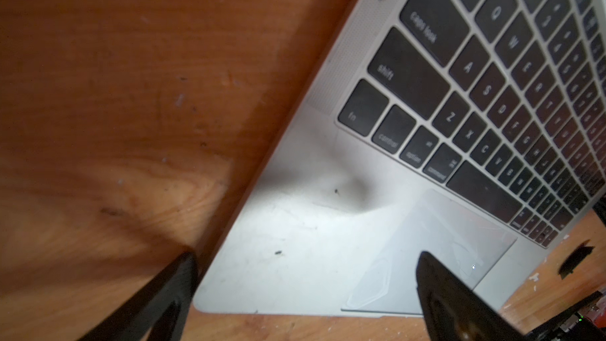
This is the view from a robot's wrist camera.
Q: In a straight line, how far is the slim silver-grey laptop from the fingertips? Use cm.
A: ~8 cm
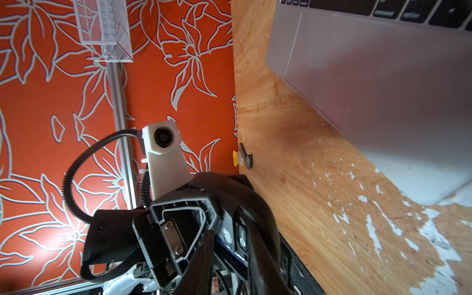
Q: In a straight line, how far is the slim silver-grey laptop from the fingertips? Use cm.
A: ~17 cm
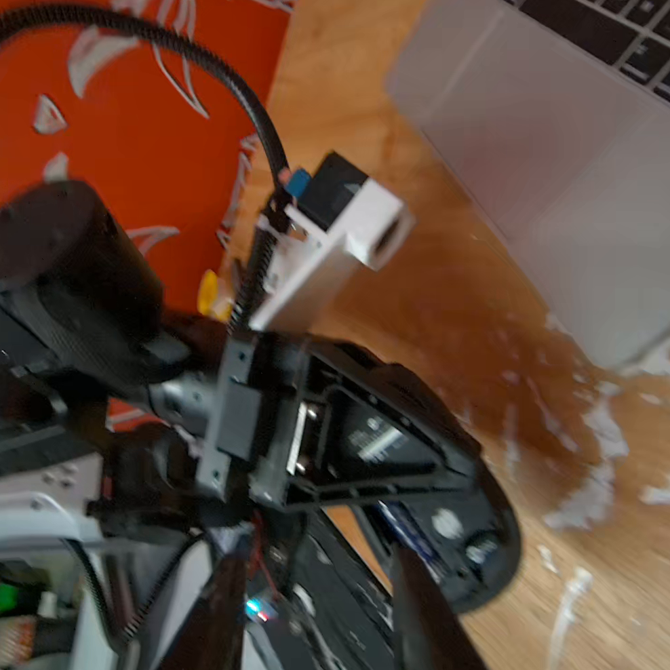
Q: In a straight line, how far is the slim silver-grey laptop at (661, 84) from the fingertips? Use cm.
A: ~25 cm
